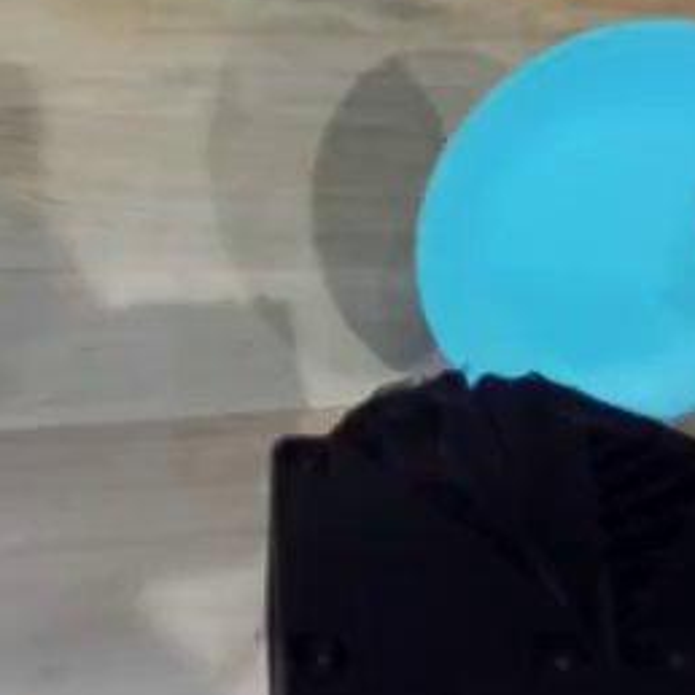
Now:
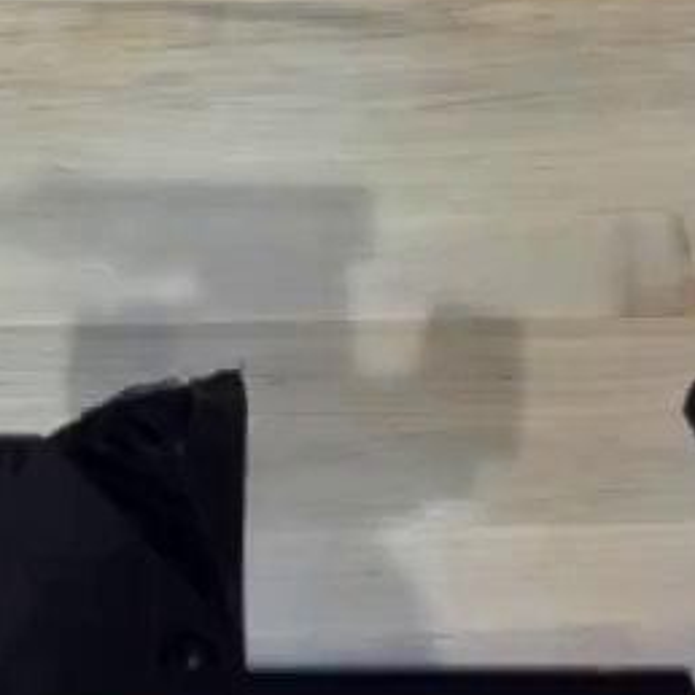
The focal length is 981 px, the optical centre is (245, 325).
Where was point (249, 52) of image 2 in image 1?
[303, 45]
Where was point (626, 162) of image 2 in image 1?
hidden
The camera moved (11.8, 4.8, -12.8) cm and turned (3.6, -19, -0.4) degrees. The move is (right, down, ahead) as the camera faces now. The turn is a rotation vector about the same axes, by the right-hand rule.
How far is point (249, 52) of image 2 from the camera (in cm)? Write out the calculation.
Match in image 1: (303, 45)
Lens distortion: small
Without the rotation = (303, 45) rotated by (-3.6, 19, 0.4) degrees = (647, 93)
Parallax in x = 647 - 249 = 398 px
Pixels from centre = 647 - 245 = 402 px
Depth = (focal length * move right - pixels from centre * move ahead) / parallax = (981 * 11.8 - 402 * (-12.8)) / 398 = (11575.8 - (-5145.6)) / 398 = 16721.4 / 398 = 42.0 cm
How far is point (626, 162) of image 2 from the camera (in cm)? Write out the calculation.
Match in image 1: hidden, so can't triangulate
Estimated depth ~ 42.8 cm
